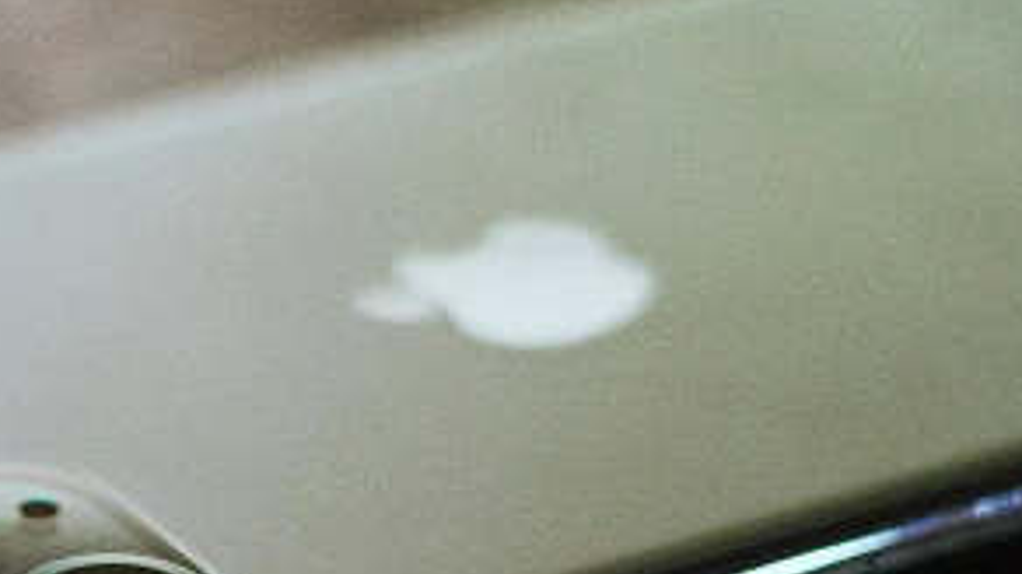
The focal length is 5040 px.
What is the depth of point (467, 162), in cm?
38.0
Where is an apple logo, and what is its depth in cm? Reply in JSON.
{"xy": [519, 285], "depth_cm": 36.0}
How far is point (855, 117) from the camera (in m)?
0.389
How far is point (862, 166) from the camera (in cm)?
38.1
